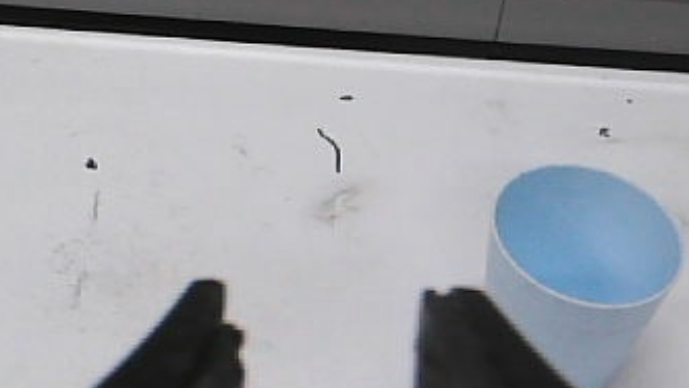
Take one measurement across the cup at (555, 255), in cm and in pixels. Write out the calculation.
Actual size ≈ 7.4 cm
Edge pixels: (494, 217), (651, 315)
Apparent size = √((651 − 494)² + (315 − 217)²) = 185 px
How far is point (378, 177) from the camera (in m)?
0.533
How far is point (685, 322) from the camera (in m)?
0.477
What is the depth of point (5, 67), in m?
0.573
